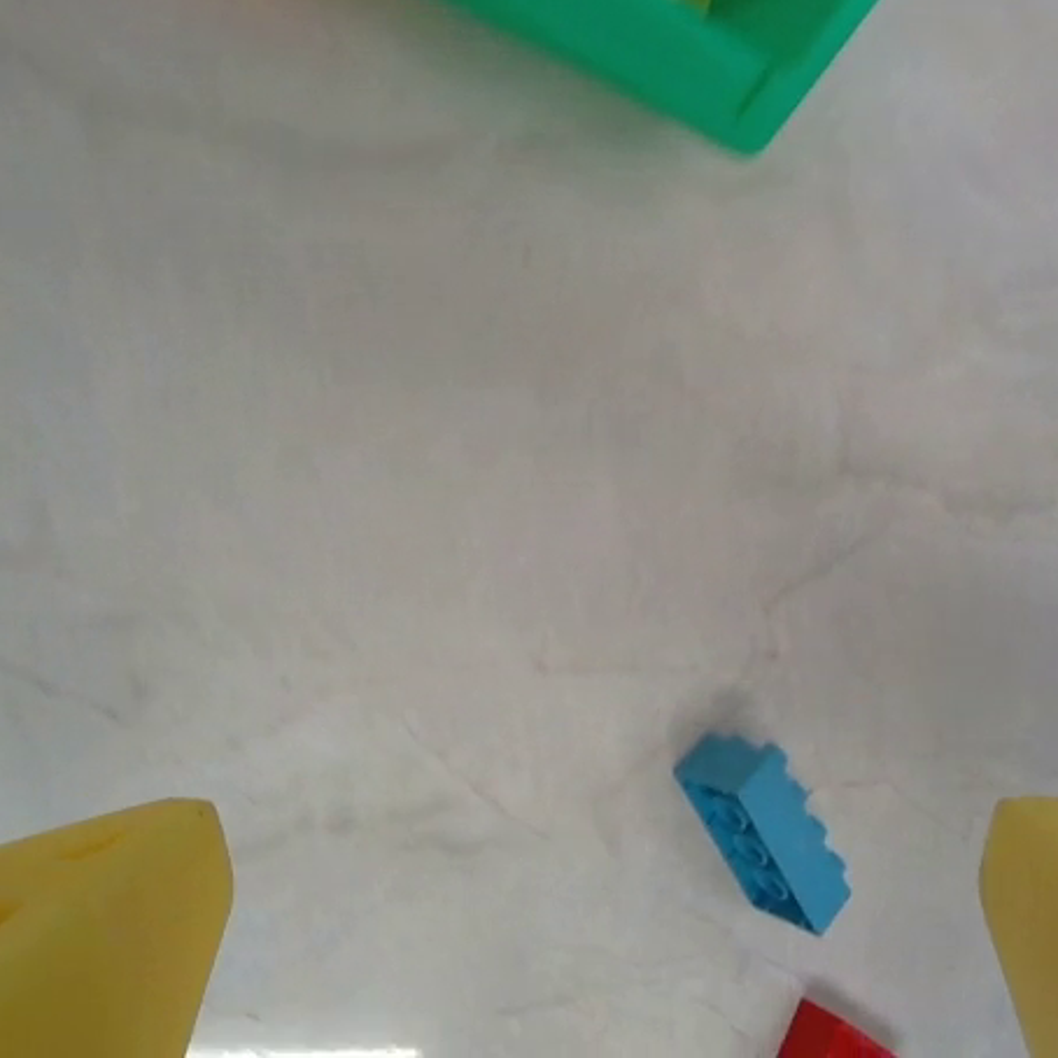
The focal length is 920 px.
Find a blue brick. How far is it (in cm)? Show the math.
Location: (765, 830)
Edges: (711, 734), (826, 928)
Apparent size = √((826 - 711)² + (928 - 734)²) = 226 px
True size ≈ 7.0 cm
Depth = focal length × true size / apparent size = 920 × 7.0 / 226 = 28.5 cm
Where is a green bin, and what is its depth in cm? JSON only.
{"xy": [658, 10], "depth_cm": 24.9}
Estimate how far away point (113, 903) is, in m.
0.073
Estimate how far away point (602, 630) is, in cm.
28.5
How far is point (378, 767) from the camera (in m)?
0.243
